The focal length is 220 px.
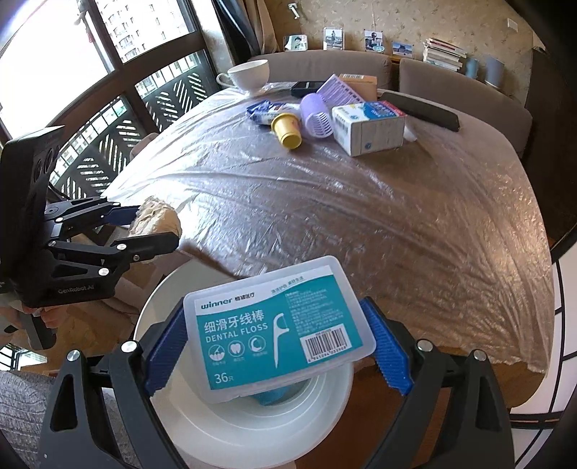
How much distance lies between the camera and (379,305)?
0.452 ft

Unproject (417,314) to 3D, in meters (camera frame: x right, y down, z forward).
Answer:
(0.095, 0.048, 0.126)

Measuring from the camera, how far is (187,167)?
0.278 m

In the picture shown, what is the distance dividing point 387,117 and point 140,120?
1261 millimetres

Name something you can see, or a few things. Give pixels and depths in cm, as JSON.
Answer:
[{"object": "flat plastic dental floss box", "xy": [278, 325], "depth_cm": 9.1}, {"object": "tissue ball", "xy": [157, 220], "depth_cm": 15.6}]

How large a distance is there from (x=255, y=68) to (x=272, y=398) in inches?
24.62

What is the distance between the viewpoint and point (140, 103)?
85.7 centimetres

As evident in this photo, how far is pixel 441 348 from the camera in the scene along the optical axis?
110 millimetres

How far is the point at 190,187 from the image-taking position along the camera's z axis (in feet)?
0.818

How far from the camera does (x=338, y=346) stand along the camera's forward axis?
0.085 m

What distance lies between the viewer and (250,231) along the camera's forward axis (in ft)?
0.638

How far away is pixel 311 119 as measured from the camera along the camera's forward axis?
23.1 centimetres

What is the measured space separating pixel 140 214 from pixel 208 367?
0.508 ft

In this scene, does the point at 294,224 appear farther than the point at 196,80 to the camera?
No

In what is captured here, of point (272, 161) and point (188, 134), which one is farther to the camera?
point (188, 134)

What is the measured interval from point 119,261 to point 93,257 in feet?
0.061

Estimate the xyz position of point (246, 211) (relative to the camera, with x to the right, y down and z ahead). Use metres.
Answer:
(-0.030, -0.031, 0.208)

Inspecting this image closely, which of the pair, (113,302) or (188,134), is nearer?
(188,134)
